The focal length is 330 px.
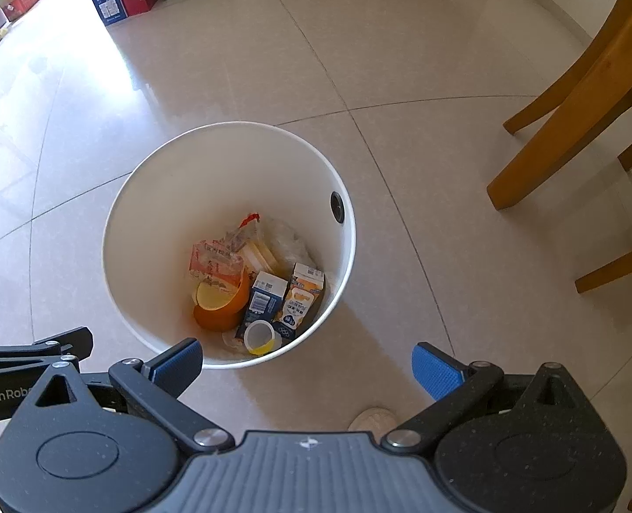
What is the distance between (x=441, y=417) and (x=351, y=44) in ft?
3.032

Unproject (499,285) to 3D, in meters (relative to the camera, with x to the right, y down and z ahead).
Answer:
(0.347, 0.053, 0.546)

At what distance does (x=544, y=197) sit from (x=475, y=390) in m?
0.760

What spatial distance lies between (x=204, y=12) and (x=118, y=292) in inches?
40.27

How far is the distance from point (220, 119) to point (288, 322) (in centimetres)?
46.4

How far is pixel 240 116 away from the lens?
25.36 inches

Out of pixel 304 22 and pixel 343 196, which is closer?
pixel 343 196

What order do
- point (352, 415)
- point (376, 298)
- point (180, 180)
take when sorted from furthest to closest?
1. point (376, 298)
2. point (352, 415)
3. point (180, 180)

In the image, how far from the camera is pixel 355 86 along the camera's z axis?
687 mm

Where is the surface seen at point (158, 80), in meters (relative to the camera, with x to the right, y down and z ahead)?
(-0.406, -0.462, 0.689)

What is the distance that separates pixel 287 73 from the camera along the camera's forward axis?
69.5 cm

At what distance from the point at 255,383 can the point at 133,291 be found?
0.260m

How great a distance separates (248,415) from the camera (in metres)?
0.455

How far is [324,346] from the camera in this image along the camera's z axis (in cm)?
49.6

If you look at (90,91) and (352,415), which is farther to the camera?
(90,91)

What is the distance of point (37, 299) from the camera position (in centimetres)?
49.8

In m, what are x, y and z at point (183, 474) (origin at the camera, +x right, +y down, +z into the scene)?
(-0.023, 0.037, 0.043)

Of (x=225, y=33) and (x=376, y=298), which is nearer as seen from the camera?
(x=376, y=298)

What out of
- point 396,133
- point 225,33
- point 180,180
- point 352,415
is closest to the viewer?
point 180,180

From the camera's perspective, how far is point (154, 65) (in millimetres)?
712

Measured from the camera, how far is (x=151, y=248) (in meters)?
0.345

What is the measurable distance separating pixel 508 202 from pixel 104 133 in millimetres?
927

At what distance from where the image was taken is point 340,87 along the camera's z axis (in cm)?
68.4
